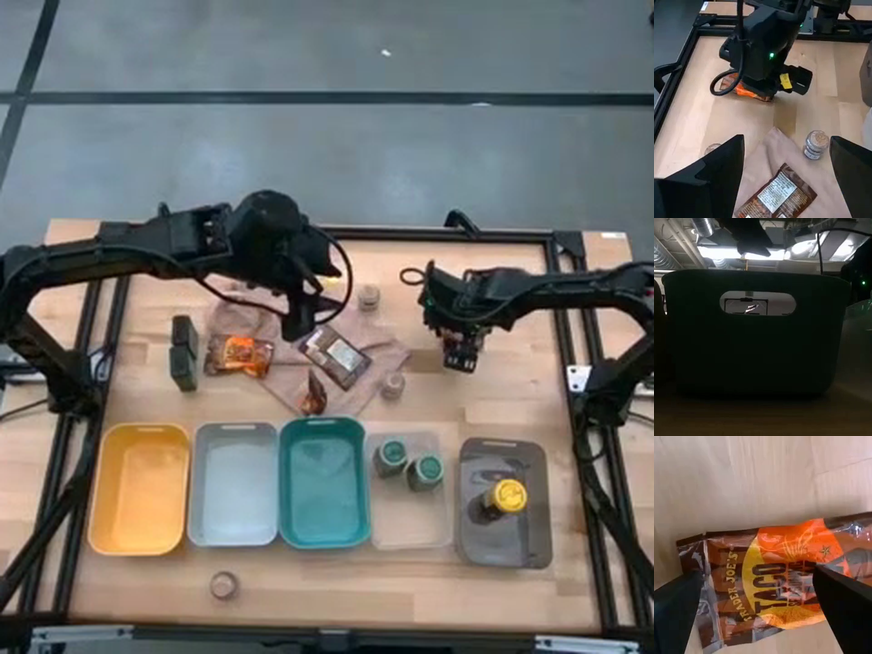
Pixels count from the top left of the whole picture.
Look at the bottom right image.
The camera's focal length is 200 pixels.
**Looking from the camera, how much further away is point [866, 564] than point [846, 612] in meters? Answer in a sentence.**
My estimate is 0.050 m.

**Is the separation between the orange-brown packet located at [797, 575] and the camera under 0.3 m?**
yes

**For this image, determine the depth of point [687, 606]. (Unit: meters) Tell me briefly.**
Estimated at 0.083 m.

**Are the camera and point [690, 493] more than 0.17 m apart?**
no

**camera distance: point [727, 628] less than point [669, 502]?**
no

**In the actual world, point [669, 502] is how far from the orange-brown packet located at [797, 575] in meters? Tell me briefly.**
About 0.085 m, straight-line.

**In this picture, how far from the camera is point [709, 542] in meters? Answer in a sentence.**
Its depth is about 0.105 m.

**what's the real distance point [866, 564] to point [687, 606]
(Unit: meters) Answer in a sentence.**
My estimate is 0.111 m.

